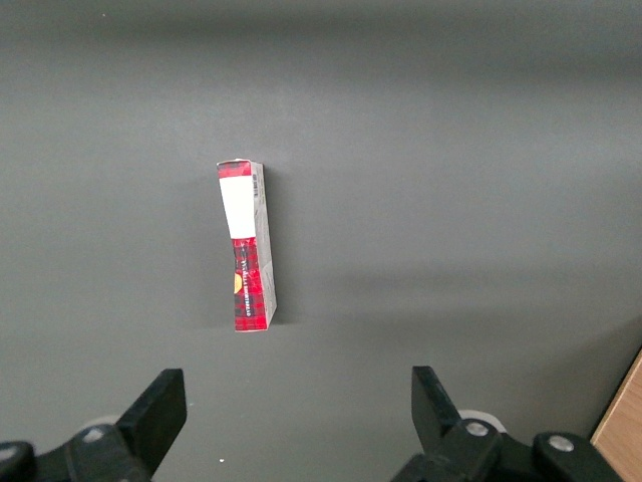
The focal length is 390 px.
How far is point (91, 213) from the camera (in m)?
0.52
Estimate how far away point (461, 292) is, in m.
0.55
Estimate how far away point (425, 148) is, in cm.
50.9
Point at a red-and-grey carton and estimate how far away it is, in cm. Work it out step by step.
Pixel: (248, 244)
Edges: (239, 158), (258, 330)
Apparent span = sqrt((258 - 239)**2 + (330 - 158)**2) = 173 px
True span ~ 21.2 cm
Depth = focal length * true span / apparent span = 390 * 21.2 / 173 = 47.8 cm
